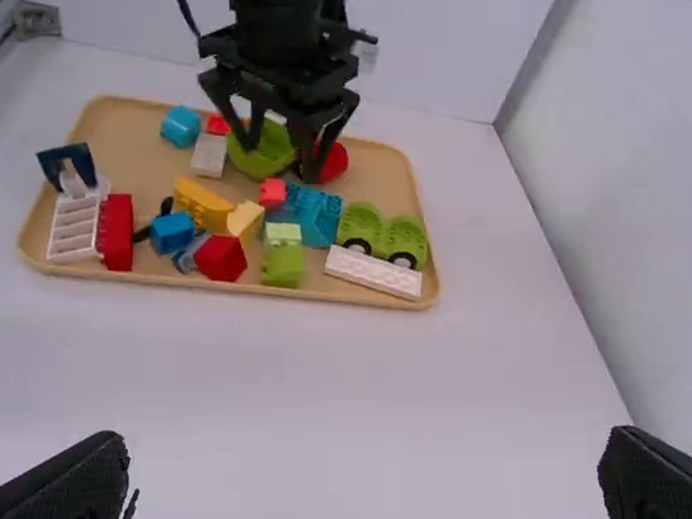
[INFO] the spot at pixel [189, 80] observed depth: 0.67 metres
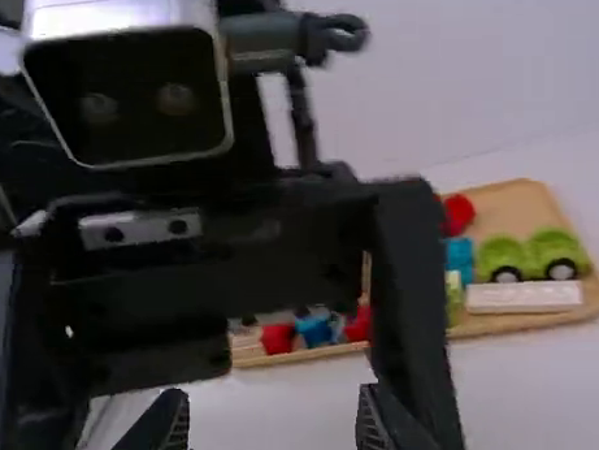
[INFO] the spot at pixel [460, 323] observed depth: 0.48 metres
